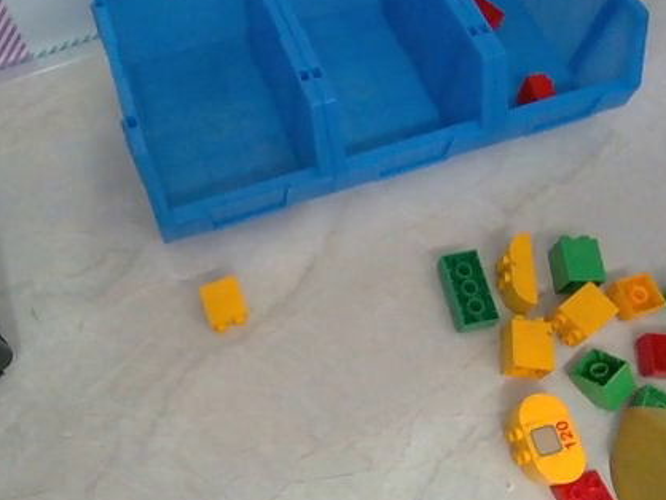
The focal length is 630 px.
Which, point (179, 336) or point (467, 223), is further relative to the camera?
point (467, 223)

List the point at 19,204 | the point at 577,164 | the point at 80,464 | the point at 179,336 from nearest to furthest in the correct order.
the point at 80,464, the point at 179,336, the point at 19,204, the point at 577,164

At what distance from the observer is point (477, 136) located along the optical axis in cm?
55.6

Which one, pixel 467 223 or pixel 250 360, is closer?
pixel 250 360

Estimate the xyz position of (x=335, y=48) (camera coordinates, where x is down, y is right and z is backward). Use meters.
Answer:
(-0.213, 0.002, -0.649)

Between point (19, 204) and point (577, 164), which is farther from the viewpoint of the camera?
point (577, 164)

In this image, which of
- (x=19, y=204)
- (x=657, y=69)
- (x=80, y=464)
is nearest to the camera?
(x=80, y=464)

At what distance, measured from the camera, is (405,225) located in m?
0.574

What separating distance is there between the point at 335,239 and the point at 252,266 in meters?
0.078

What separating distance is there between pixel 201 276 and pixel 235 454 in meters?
0.150

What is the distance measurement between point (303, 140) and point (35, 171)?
260 millimetres

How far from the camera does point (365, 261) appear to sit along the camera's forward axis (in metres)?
0.557

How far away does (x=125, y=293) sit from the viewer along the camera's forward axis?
1.738 feet

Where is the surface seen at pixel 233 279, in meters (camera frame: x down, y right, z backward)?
(0.024, -0.082, -0.511)

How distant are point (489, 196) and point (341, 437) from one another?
25.8 centimetres

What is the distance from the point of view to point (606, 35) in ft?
1.948

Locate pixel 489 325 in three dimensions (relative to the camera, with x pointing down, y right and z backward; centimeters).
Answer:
(6.2, 12.8, -52.9)

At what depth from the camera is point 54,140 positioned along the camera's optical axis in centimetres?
58.8

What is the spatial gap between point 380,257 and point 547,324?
14.7 centimetres

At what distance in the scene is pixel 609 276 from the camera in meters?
0.567

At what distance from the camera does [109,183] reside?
57.3 centimetres

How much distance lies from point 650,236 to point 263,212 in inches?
13.89

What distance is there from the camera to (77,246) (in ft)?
1.788
